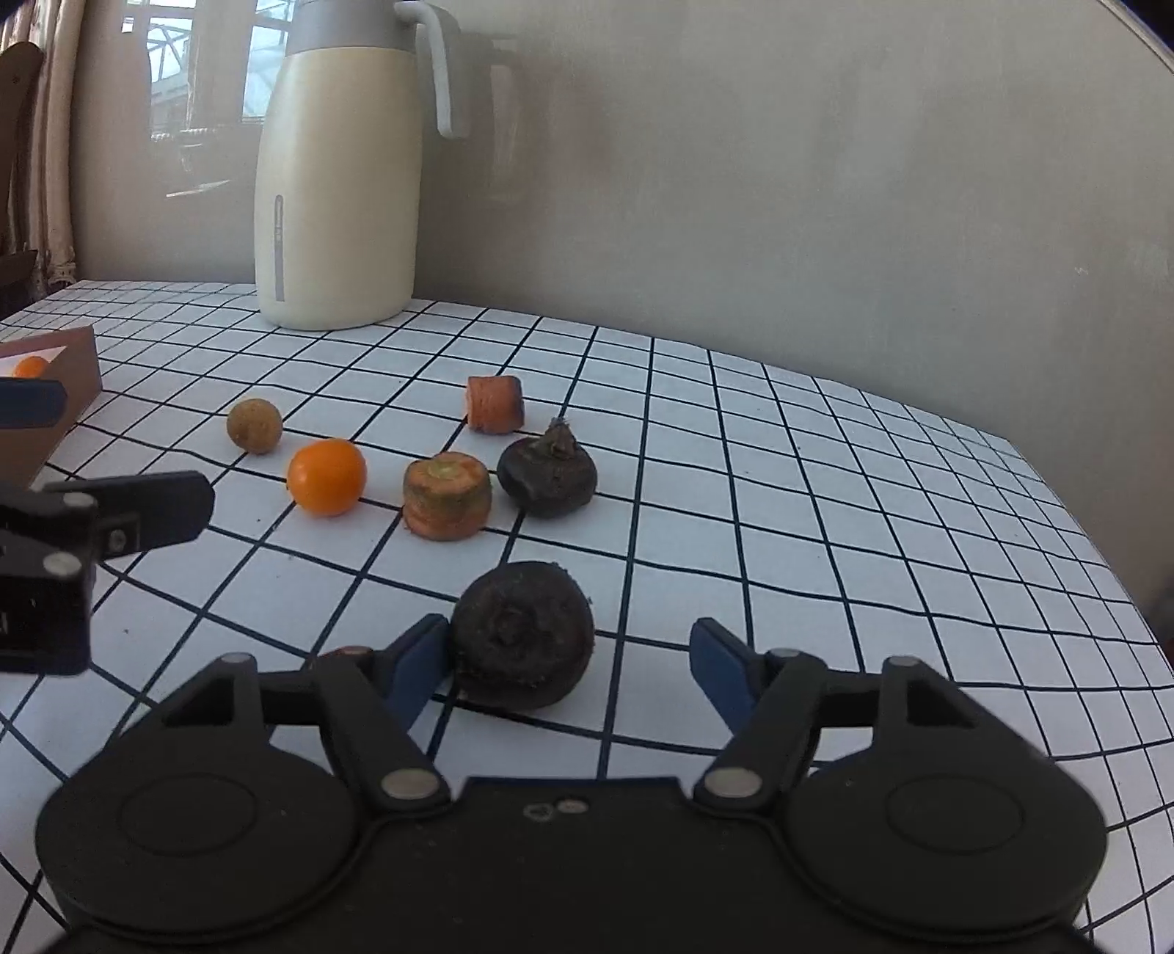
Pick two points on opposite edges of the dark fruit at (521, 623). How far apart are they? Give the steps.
Physical span ≈ 4.1 cm
Edge pixels: (521, 562), (521, 709)
Apparent span = 709 - 562 = 147 px
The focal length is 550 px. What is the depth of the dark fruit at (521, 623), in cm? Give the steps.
Depth = focal length * physical span / apparent span = 550 * 4.1 / 147 = 15.3 cm
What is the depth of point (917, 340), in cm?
41.9
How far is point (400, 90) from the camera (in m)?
0.289
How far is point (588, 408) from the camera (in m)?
0.317
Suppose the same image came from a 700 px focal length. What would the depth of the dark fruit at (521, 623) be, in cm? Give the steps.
Depth = focal length * physical span / apparent span = 700 * 4.1 / 147 = 19.5 cm
